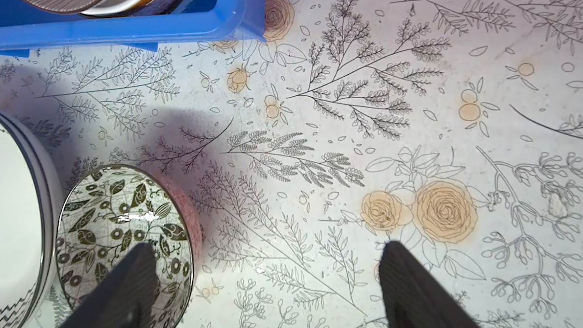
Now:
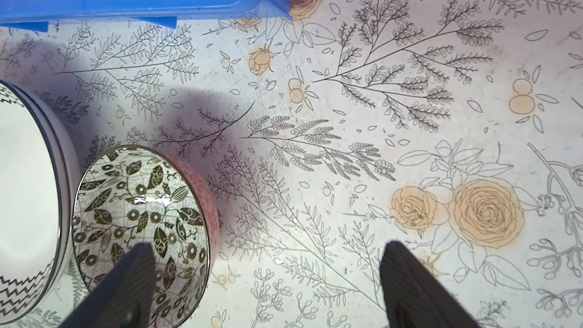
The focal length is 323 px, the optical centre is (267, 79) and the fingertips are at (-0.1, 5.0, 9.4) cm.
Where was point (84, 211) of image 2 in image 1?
[68, 232]
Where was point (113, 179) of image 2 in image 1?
[96, 199]
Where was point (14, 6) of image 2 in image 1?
[0, 35]
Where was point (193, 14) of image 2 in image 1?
[175, 40]
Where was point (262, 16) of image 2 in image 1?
[239, 39]
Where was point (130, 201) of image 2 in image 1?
[113, 221]
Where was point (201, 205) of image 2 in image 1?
[184, 219]
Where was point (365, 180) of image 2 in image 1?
[337, 187]
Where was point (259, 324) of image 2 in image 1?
out of view
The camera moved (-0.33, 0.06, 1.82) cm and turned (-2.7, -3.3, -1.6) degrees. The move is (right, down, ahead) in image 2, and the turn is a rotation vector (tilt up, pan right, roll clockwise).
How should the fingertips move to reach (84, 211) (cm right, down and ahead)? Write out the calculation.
Same point in image 1: (68, 232)
Lens distortion: small
Without the rotation = (68, 232) rotated by (2.7, 3.3, 1.6) degrees = (93, 204)
Disparity in x = 93 - 84 = 9 px, too small to triangulate
Depth by eye ≈ 24.3 cm
Right of the camera ≈ -13.8 cm
Down from the camera ≈ 9.4 cm
From the fingertips = (right, down, depth) - fingertips = (-13.8, 9.4, 24.3) - (-0.1, 5.0, 9.4) = (-13.7, 4.4, 14.9) cm
Between the fingers? no
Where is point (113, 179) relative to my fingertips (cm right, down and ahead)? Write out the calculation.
Same point in image 1: (96, 199)
Lens distortion: small
Without the rotation = (96, 199) rotated by (2.7, 3.3, 1.6) degrees = (119, 175)
Disparity in x = 119 - 113 = 6 px, too small to triangulate
Depth by eye ≈ 25.3 cm
Right of the camera ≈ -12.1 cm
Down from the camera ≈ 7.4 cm
From the fingertips = (right, down, depth) - fingertips = (-12.1, 7.4, 25.3) - (-0.1, 5.0, 9.4) = (-12.0, 2.4, 15.9) cm
Between the fingers? no
